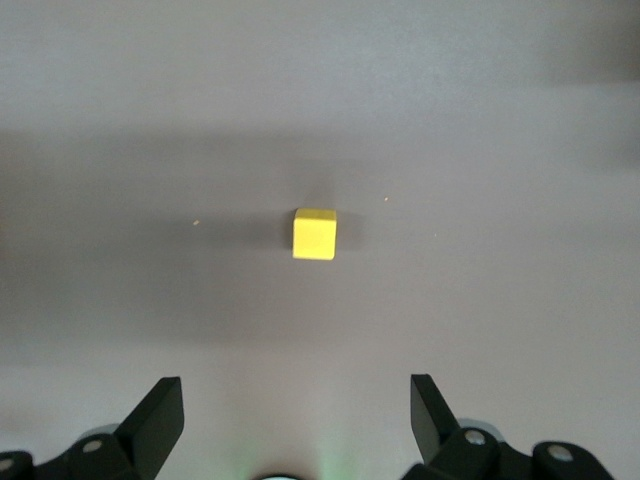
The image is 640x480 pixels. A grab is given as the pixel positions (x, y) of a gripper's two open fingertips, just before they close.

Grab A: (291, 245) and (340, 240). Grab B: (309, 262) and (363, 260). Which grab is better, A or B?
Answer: A

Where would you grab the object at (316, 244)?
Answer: [[287, 230], [342, 232]]

